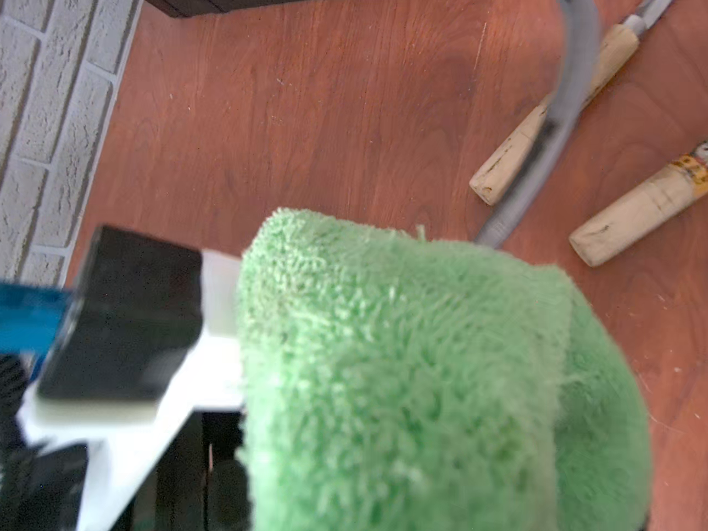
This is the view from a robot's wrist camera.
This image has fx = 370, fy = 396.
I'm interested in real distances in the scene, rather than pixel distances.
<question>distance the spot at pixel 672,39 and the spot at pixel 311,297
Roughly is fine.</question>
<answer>Measured in 3D, the distance from the spot at pixel 672,39 to the spot at pixel 311,297 is 28 centimetres.</answer>
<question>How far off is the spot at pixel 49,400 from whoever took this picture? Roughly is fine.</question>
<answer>Measured from the camera, the spot at pixel 49,400 is 9 centimetres away.</answer>
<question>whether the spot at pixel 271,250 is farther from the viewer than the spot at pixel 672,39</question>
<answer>No.</answer>
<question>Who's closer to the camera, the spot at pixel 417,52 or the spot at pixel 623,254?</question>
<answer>Of the spot at pixel 417,52 and the spot at pixel 623,254, the lower depth value goes to the spot at pixel 623,254.</answer>
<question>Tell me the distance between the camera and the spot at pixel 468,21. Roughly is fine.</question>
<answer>The distance between the lens and the spot at pixel 468,21 is 28 centimetres.</answer>
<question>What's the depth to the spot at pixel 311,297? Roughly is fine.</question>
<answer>The spot at pixel 311,297 has a depth from the camera of 6 centimetres.</answer>
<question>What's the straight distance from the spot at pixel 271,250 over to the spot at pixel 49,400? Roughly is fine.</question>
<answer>A straight line from the spot at pixel 271,250 to the spot at pixel 49,400 would be 6 centimetres long.</answer>
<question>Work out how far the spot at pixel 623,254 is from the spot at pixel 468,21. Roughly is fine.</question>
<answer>A string stretched from the spot at pixel 623,254 to the spot at pixel 468,21 would measure 20 centimetres.</answer>
